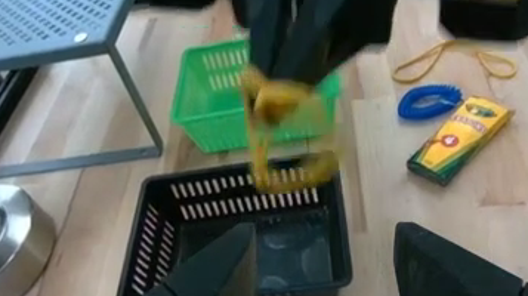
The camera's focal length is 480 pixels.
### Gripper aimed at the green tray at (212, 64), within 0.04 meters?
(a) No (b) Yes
(a) No

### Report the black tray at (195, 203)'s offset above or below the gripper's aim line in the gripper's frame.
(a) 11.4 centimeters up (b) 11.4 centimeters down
(b) 11.4 centimeters down

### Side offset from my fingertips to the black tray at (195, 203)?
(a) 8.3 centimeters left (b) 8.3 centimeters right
(a) 8.3 centimeters left

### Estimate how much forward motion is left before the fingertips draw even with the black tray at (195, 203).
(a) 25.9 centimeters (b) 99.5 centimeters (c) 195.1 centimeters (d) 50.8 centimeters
(a) 25.9 centimeters

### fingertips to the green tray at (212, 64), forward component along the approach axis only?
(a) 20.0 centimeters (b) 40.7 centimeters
(b) 40.7 centimeters

